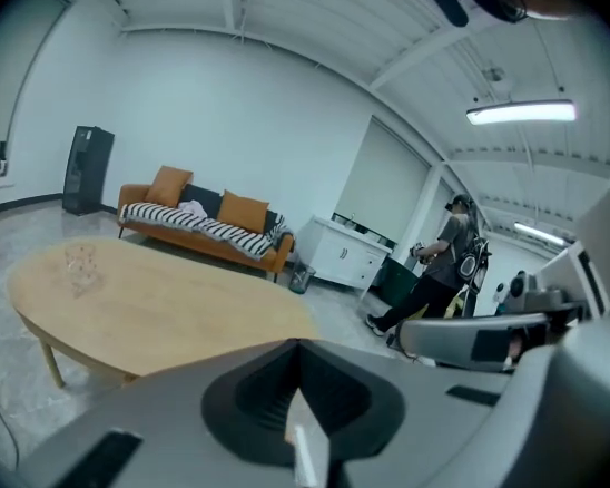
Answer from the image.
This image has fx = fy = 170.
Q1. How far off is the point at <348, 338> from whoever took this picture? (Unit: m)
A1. 1.275 m.

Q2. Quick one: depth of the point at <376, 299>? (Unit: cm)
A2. 246.5 cm.

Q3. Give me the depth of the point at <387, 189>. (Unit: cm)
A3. 255.6 cm.

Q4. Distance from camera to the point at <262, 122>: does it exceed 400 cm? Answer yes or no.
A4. No.

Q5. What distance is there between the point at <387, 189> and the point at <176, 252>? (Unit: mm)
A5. 3006 mm.

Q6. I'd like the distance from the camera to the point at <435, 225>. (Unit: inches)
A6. 122.4 in.

